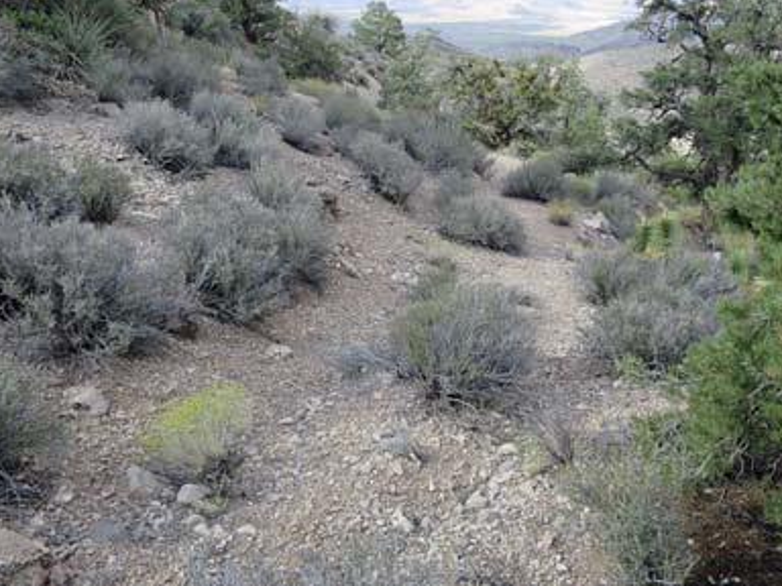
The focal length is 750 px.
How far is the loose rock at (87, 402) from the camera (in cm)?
414.5
